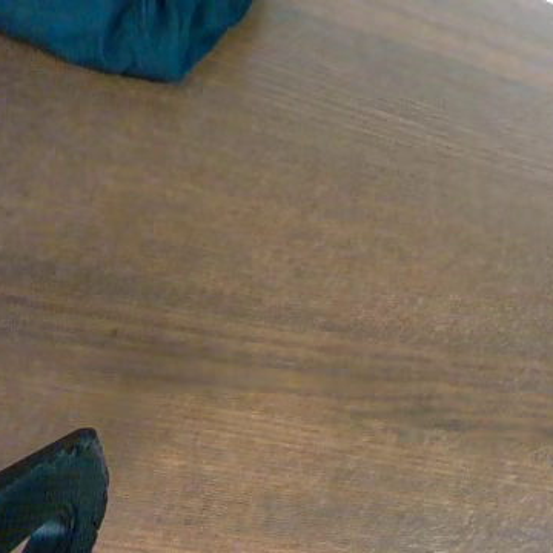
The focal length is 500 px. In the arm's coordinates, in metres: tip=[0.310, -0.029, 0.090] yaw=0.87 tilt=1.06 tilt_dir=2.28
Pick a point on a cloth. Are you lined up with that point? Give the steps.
Cloth: at (143, 39)
Going straight down, the gripper lands at: (270, 522)
Error right in the picture ≈ -0.089 m
Error up in the picture ≈ 0.210 m
Picture right, in the arm's axes = (cos(yaw), sin(yaw)) = (cos(0.87), sin(0.87)) = (0.645, 0.764)
Picture up, in the arm's axes = (-sin(yaw), cos(yaw)) = (-0.764, 0.645)
Move = error right · picture right + error up · picture up = -0.089 · (0.645, 0.764) + 0.210 · (-0.764, 0.645) = (-0.218, 0.067) m
New position = tip + move = (0.310, -0.029) + (-0.218, 0.067) = (0.092, 0.038) m
Length of the move = √((-0.218)² + 0.067²) = 0.228 m
Lined up (within 0.02 m)? 0.228 ≥ 0.02, so no
